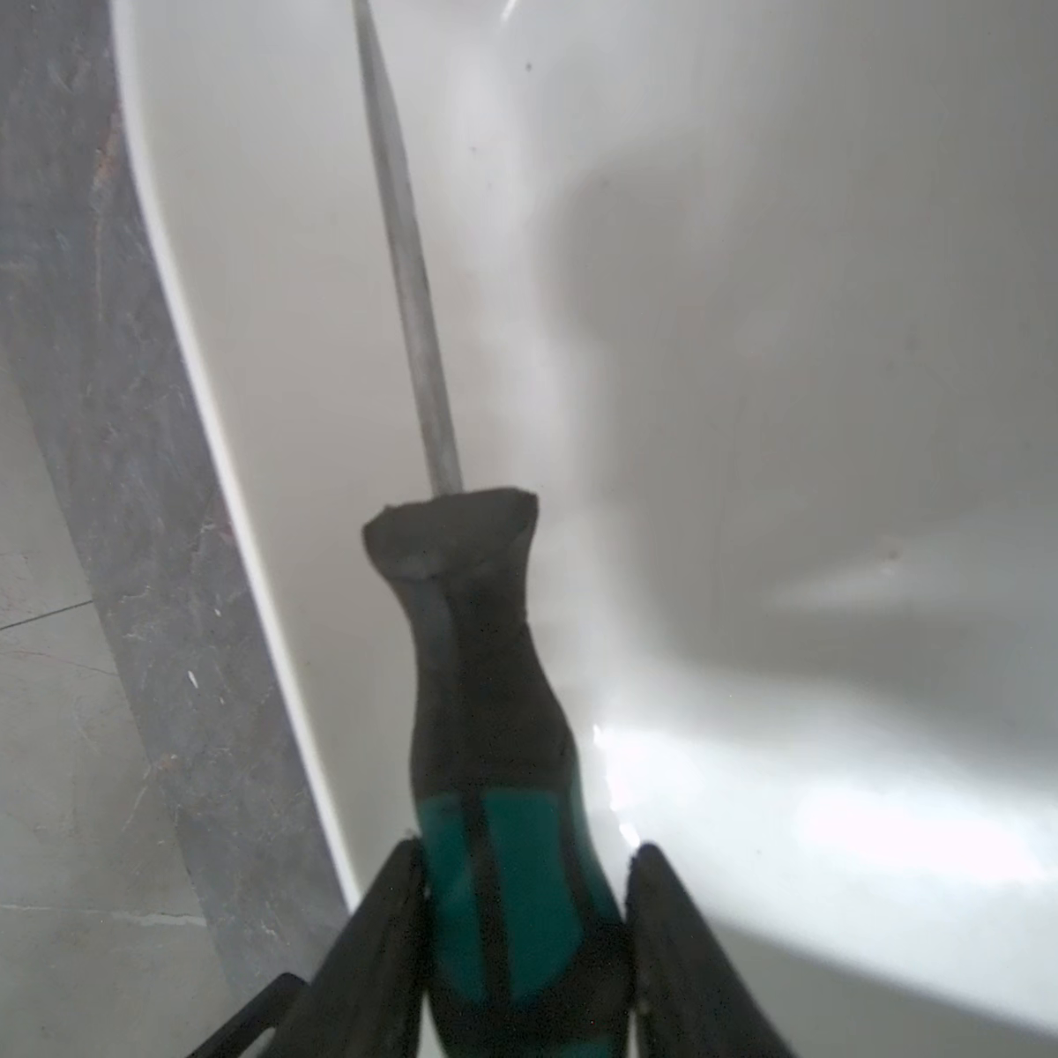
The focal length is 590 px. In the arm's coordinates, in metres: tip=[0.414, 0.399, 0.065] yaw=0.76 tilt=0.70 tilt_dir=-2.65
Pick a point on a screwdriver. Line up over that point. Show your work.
Screwdriver: pixel (532, 975)
Going straight down, the gripper lands at: (684, 726)
Error right in the image ≈ 0.013 m (as if seen from straight overhead; perspective puts the point's pixel left of the landing spot)
Error up in the image ≈ 0.007 m (as if seen from straight overhead; perspective puts the point's pixel below the landing spot)
Image right, in the arm's axes = (cos(yaw), sin(yaw)) = (cos(0.76), sin(0.76)) = (0.725, 0.689)
Image up, in the arm's axes = (-sin(yaw), cos(yaw)) = (-0.689, 0.725)
Move = error right × image right + error up × image up = 0.013 × (0.725, 0.689) + 0.007 × (-0.689, 0.725) = (0.005, 0.014) m
New position = tip + move = (0.414, 0.399) + (0.005, 0.014) = (0.419, 0.413) m
Length of the move = √(0.005² + 0.014²) = 0.015 m
Already lined up (within 0.02 m)? 0.015 < 0.02, so yes
